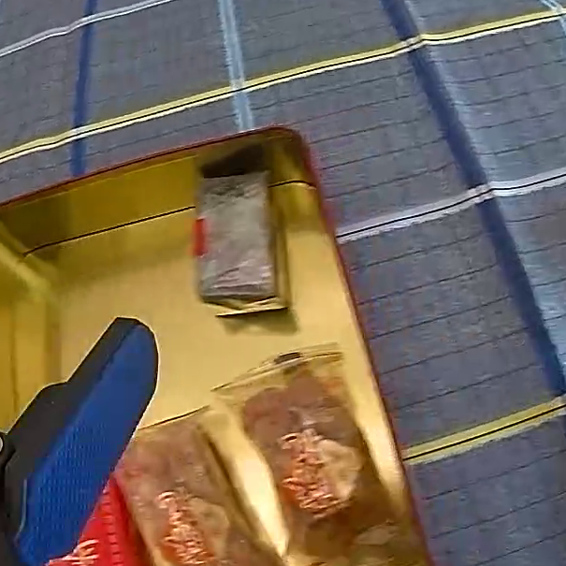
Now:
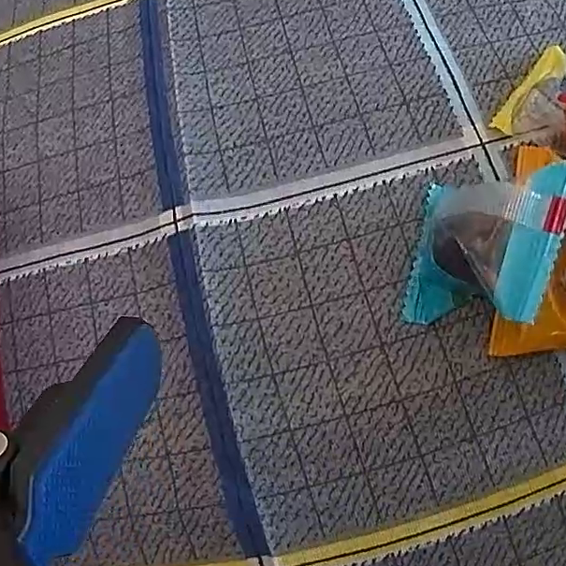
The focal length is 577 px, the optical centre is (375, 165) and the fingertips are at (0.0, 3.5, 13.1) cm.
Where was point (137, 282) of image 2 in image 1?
[457, 234]
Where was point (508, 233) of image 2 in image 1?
out of view
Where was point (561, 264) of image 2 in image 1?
out of view
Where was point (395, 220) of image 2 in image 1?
out of view
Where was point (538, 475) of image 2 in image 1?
out of view
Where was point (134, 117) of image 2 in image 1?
[428, 132]
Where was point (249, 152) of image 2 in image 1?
[515, 154]
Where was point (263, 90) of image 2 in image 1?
[514, 117]
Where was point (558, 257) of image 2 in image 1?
out of view
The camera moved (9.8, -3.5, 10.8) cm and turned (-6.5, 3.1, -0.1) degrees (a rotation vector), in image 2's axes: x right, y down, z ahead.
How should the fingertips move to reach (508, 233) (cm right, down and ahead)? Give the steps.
Same point in image 1: out of view, so can't triangulate
Depth: about 13.7 cm
Right of the camera = (x - centre x) * depth / focal length = (508 - 375) * 13.7 / 577 = 3.2 cm
Down from the camera = (y - centre y) * depth / focal length = (233 - 165) * 13.7 / 577 = 1.6 cm
From the fingertips = (right, down, depth) - fingertips = (3.2, 1.6, 13.7) - (0.0, 3.5, 13.1) = (3.2, -1.9, 0.6) cm
Between the fingers? maybe
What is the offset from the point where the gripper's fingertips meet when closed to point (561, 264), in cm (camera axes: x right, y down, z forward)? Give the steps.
Same point in image 1: out of view, so can't triangulate
Depth: about 15.0 cm
Right of the camera: about 5.1 cm
Down from the camera: about 2.7 cm
From the fingertips = (right, down, depth) - fingertips = (5.1, 2.7, 15.0) - (0.0, 3.5, 13.1) = (5.1, -0.8, 1.9) cm
Between the fingers? no
